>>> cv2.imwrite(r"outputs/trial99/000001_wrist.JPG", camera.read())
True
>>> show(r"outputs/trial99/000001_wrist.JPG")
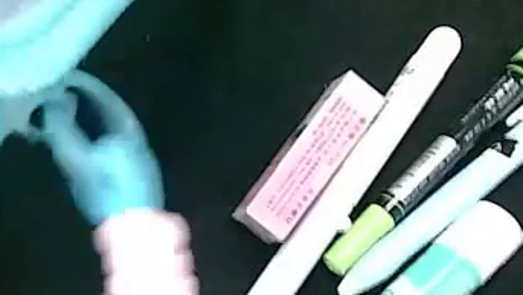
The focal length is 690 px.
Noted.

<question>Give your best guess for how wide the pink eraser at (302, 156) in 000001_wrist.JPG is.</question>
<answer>2 centimeters</answer>
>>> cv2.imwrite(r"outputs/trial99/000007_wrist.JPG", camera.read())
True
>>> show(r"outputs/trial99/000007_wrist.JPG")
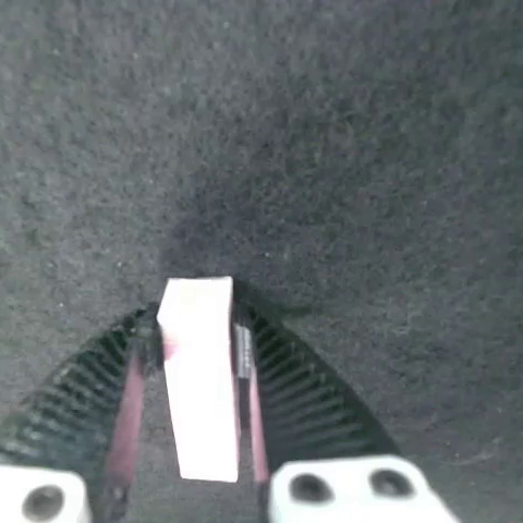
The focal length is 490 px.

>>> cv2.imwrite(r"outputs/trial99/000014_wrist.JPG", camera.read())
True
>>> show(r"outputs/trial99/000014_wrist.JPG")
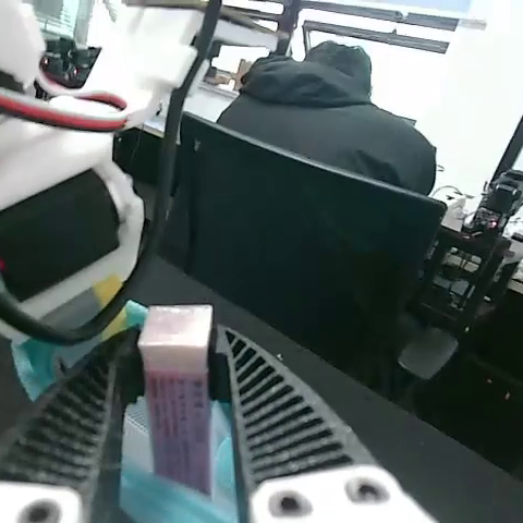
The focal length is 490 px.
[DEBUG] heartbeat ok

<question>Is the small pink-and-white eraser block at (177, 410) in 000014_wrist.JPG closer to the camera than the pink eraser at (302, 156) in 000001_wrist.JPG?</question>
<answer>yep</answer>
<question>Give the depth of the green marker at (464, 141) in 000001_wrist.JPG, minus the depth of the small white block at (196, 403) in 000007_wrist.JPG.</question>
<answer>11 centimeters</answer>
